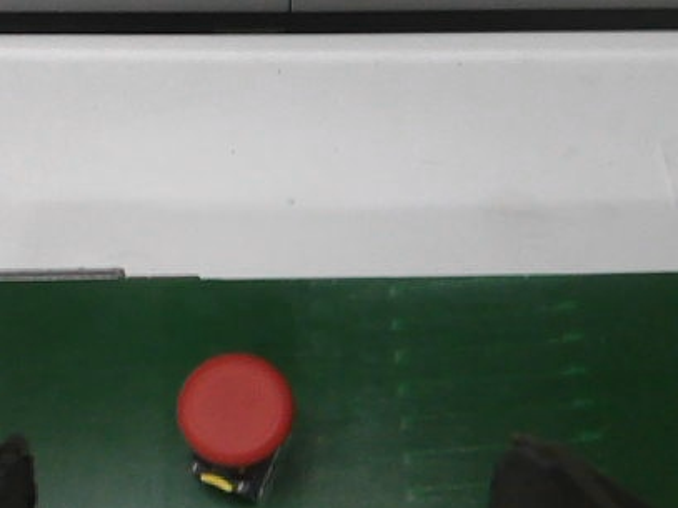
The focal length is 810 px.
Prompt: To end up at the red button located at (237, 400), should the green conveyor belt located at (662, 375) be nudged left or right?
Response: Left

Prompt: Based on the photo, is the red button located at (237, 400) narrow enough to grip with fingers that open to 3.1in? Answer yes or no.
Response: Yes

